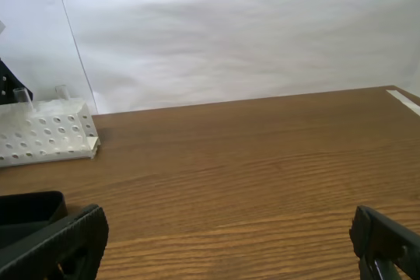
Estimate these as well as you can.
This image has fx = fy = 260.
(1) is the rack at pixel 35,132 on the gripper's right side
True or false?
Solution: false
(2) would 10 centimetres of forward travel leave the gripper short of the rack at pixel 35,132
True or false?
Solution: true
